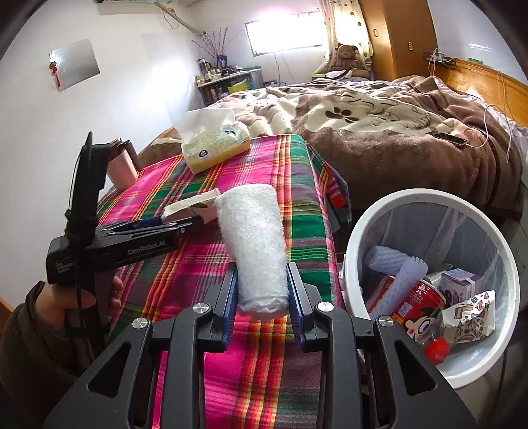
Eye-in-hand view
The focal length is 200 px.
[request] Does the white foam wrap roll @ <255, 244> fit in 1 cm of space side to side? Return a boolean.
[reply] False
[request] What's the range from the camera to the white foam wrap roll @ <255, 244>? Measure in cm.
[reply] 11.5
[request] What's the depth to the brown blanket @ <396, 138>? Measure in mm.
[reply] 451
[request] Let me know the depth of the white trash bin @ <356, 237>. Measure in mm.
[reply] 188
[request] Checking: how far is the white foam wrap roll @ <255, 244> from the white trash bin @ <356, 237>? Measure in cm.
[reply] 12.4
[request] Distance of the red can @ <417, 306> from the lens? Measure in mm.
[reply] 137
